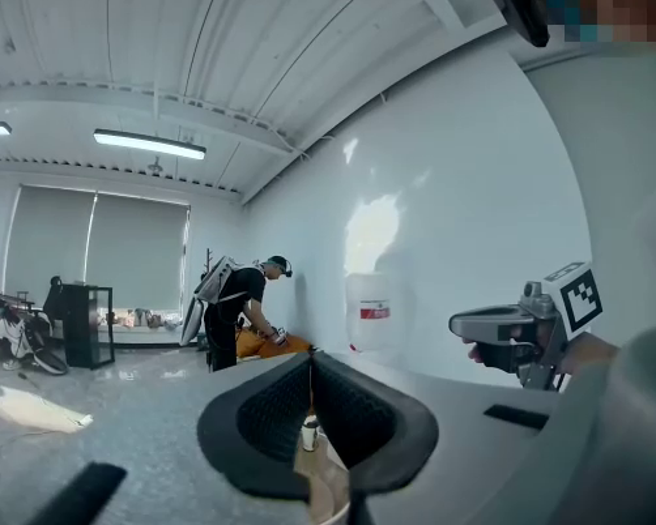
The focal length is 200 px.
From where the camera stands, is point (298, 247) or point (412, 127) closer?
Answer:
point (412, 127)
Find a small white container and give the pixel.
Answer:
(310, 432)
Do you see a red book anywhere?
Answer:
nope
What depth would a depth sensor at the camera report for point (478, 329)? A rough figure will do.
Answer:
0.2 m
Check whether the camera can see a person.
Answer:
yep
